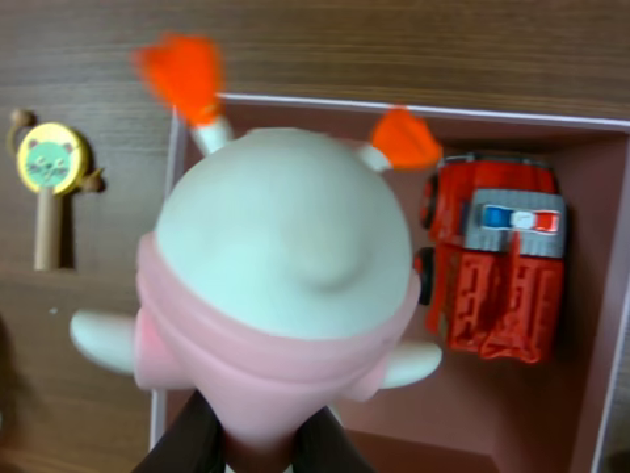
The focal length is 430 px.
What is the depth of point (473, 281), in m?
0.194
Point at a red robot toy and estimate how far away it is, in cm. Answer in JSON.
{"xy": [494, 204], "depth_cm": 19.1}
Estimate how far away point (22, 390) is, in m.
0.322
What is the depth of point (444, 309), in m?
0.211
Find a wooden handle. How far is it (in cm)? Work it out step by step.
Location: (47, 237)
Edges: (46, 270), (49, 187)
Apparent size = √((49 − 46)² + (270 − 187)²) = 83 px
Real size ≈ 5.7 cm
Distance from the camera = focal length × real size / apparent size = 430 × 5.7 / 83 = 29.5 cm
